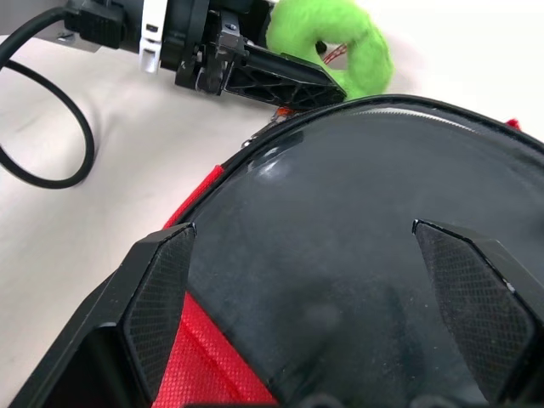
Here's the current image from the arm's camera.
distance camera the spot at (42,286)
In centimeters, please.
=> The camera is 16.9 cm from the spot at (42,286).
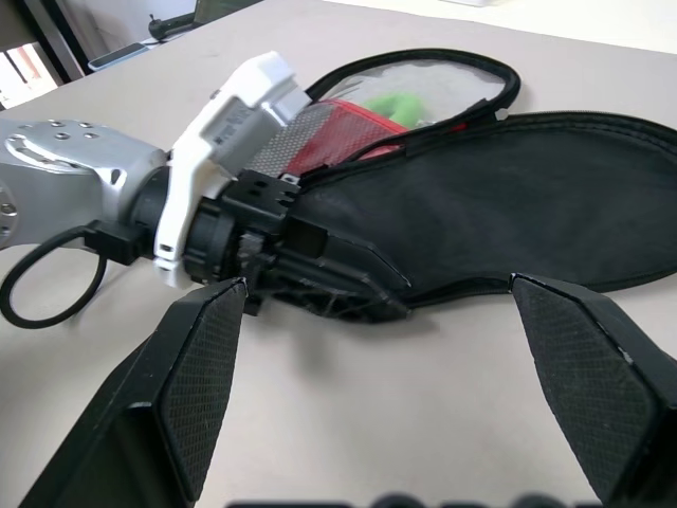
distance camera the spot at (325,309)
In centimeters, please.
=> The camera is 21.3 cm from the spot at (325,309).
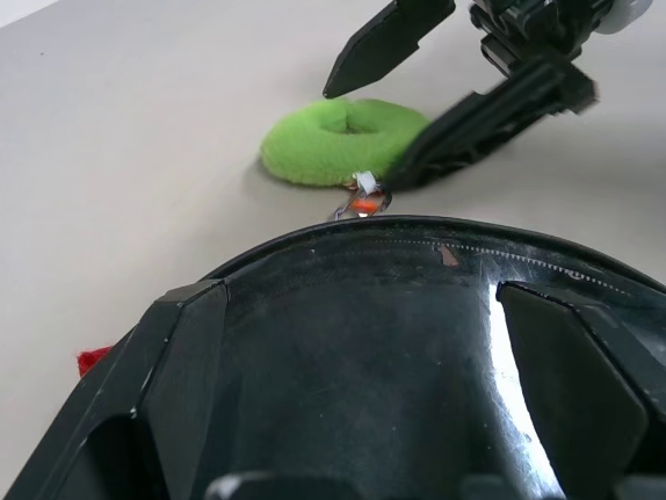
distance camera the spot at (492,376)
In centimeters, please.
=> The camera is 12.5 cm from the spot at (492,376).
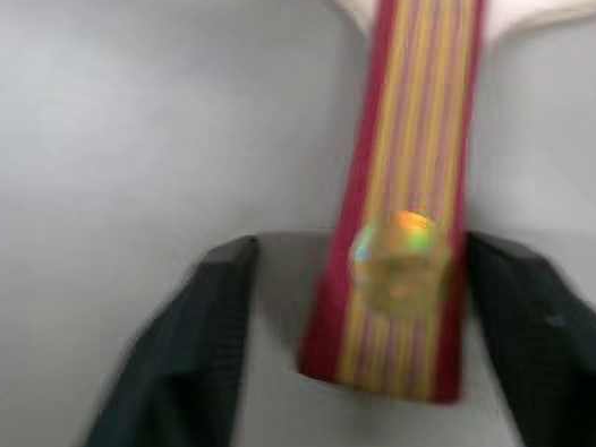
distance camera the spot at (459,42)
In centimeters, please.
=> The camera is 9.9 cm from the spot at (459,42).
